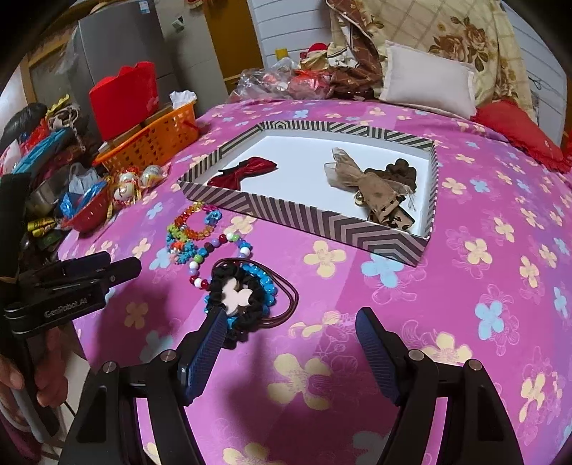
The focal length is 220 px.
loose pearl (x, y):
no loose pearl in this image
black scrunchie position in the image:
(238, 295)
